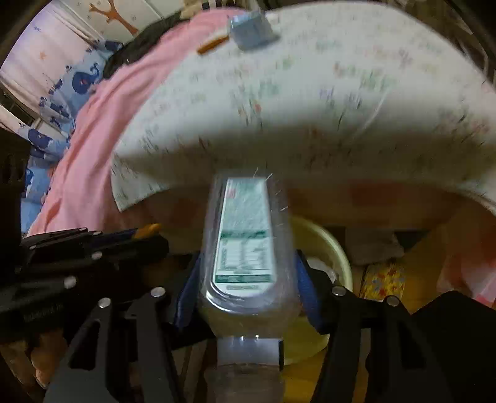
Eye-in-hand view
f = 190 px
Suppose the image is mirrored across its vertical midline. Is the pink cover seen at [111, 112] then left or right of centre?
right
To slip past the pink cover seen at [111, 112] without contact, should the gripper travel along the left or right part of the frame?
right
